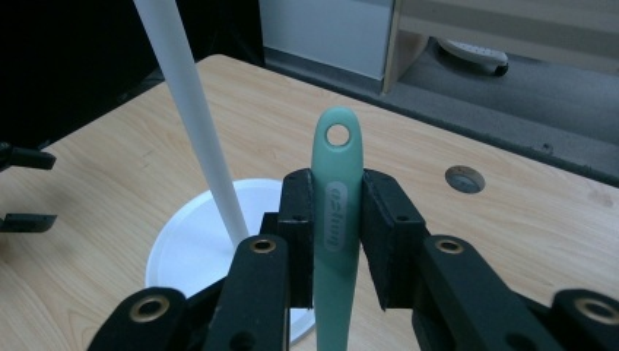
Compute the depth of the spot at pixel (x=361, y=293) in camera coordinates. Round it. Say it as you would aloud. Thirty-one centimetres
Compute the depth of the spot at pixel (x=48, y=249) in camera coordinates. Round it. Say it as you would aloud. Thirty-six centimetres
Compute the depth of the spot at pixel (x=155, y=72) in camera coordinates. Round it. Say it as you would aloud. One hundred seventy-five centimetres
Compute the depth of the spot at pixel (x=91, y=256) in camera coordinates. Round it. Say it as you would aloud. Thirty-five centimetres
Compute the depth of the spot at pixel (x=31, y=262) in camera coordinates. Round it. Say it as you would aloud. Thirty-five centimetres
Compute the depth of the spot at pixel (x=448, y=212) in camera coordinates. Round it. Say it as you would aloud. Thirty-eight centimetres
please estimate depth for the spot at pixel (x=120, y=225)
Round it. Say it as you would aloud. Thirty-eight centimetres
